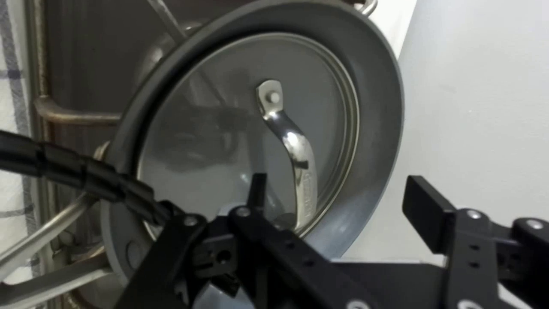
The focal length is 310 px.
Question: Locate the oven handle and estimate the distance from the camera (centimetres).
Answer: not found

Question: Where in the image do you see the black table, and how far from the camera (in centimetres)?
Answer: not found

Question: What is the depth value of the gray pan located at (x=381, y=102)? (Unit: centimetres)
Answer: 23.2 centimetres

